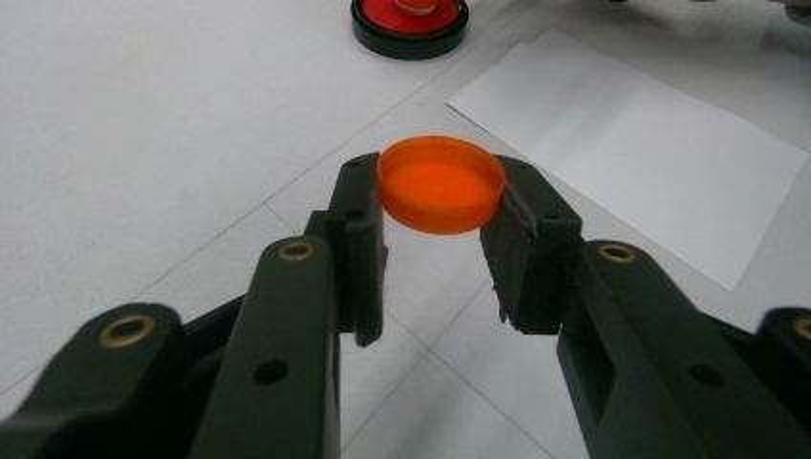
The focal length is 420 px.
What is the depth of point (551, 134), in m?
0.208
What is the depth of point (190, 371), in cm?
6.4
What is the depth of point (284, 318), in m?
0.061
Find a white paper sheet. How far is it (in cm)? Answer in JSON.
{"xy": [683, 169], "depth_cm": 20.0}
